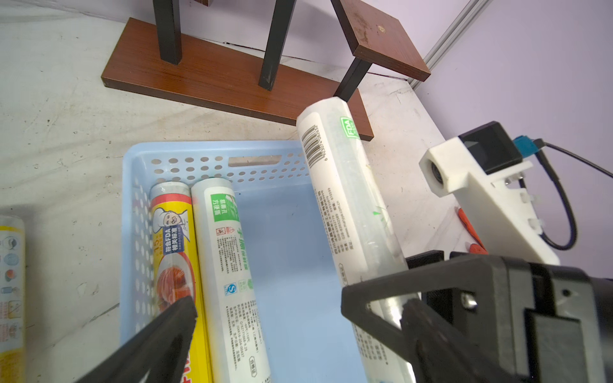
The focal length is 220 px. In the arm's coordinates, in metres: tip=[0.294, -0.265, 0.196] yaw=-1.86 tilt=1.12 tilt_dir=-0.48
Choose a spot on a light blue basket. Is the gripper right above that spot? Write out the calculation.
Light blue basket: at (311, 346)
Spot straight below the gripper: (249, 332)
Gap right in the image: about 0.080 m
Gap up in the image: about -0.010 m
Image right, in the arm's axes = (cos(yaw), sin(yaw)) = (cos(-1.86), sin(-1.86)) = (-0.285, -0.958)
Image up, in the arm's axes = (-sin(yaw), cos(yaw)) = (0.958, -0.285)
Move = gap right * image right + gap up * image up = 0.080 * (-0.285, -0.958) + (-0.010) * (0.958, -0.285) = (-0.032, -0.074) m
Target = tip + move = (0.294, -0.265) + (-0.032, -0.074) = (0.262, -0.339) m
Distance to move = sqrt((-0.032)^2 + (-0.074)^2) = 0.081 m
Lined up (within 0.02 m)? 0.081 >= 0.02, so no
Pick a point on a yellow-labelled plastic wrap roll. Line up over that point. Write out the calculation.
Yellow-labelled plastic wrap roll: at (175, 253)
Spot straight below the gripper: (249, 332)
Gap right in the image: about -0.079 m
Gap up in the image: about 0.060 m
Image right, in the arm's axes = (cos(yaw), sin(yaw)) = (cos(-1.86), sin(-1.86)) = (-0.285, -0.958)
Image up, in the arm's axes = (-sin(yaw), cos(yaw)) = (0.958, -0.285)
Move = gap right * image right + gap up * image up = -0.079 * (-0.285, -0.958) + 0.060 * (0.958, -0.285) = (0.080, 0.059) m
Target = tip + move = (0.294, -0.265) + (0.080, 0.059) = (0.374, -0.206) m
Distance to move = sqrt(0.080^2 + 0.059^2) = 0.099 m
Already lined up (within 0.02 m)? 0.099 >= 0.02, so no
